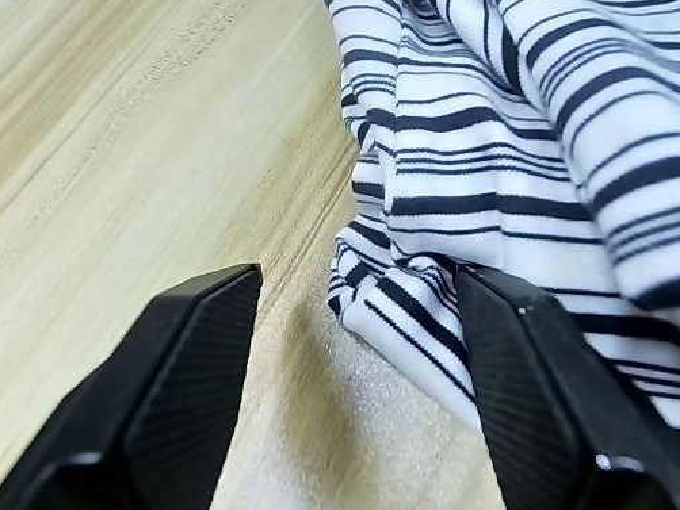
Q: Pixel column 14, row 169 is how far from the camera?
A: 6.8 inches
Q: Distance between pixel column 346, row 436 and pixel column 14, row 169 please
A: 6.6 inches
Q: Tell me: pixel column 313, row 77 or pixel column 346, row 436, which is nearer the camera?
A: Pixel column 346, row 436
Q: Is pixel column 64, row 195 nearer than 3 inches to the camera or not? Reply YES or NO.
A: NO
